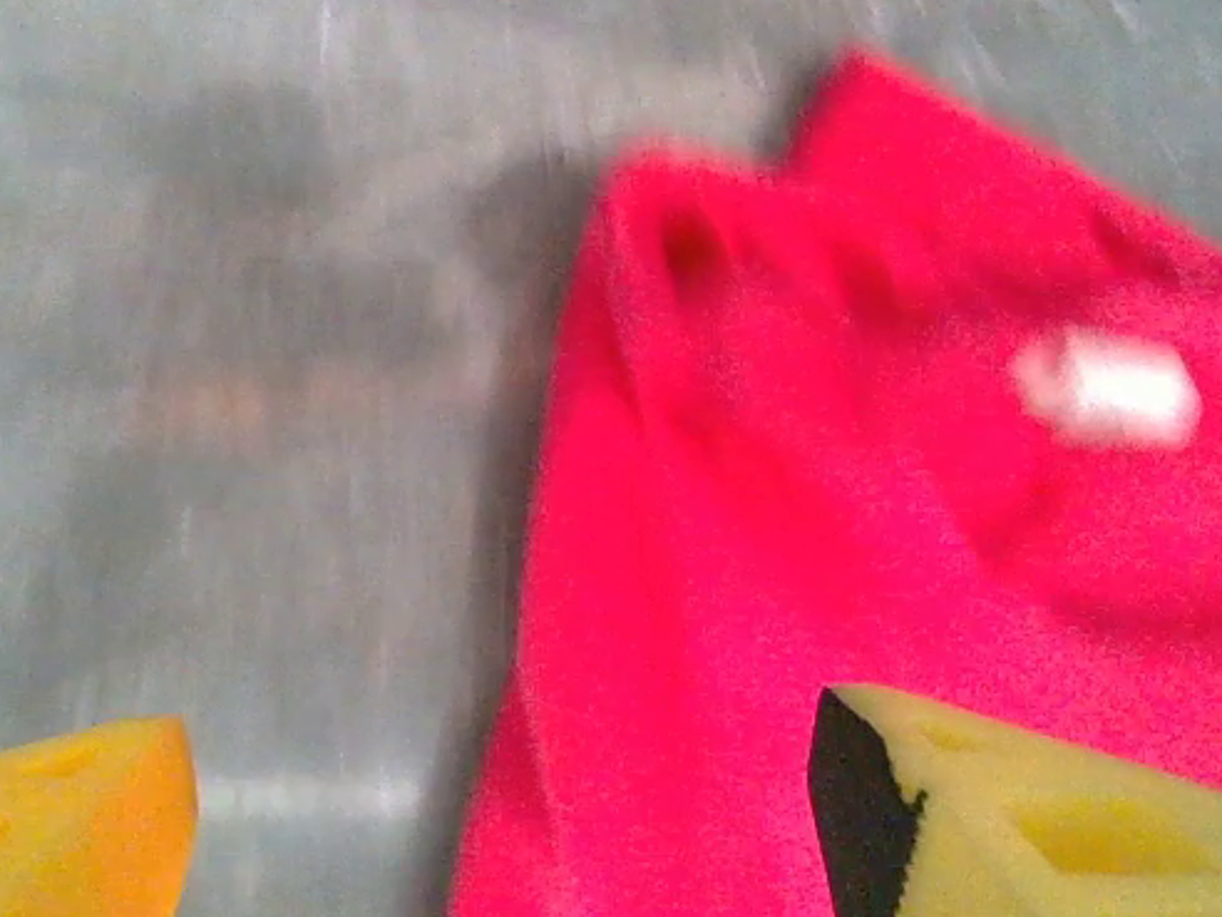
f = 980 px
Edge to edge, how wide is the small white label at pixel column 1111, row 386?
Close to 23 millimeters.
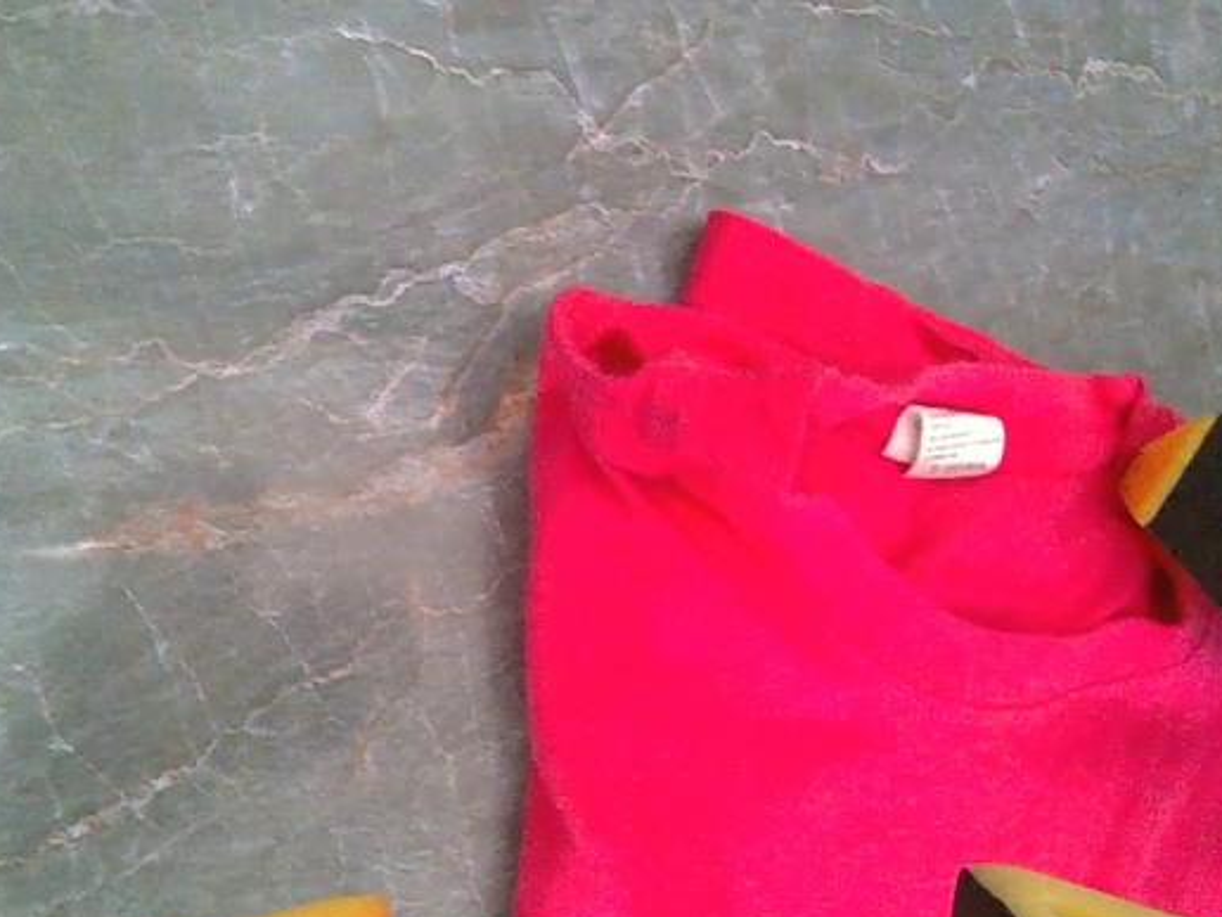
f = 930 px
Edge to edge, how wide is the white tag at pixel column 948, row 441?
Close to 19 millimeters.
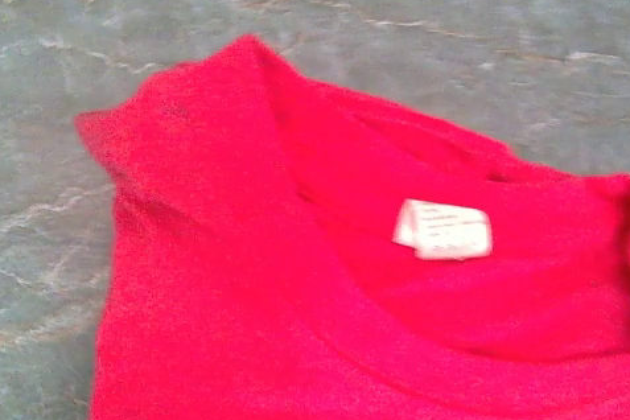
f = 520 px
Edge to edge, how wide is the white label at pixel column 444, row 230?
Close to 18 millimeters.
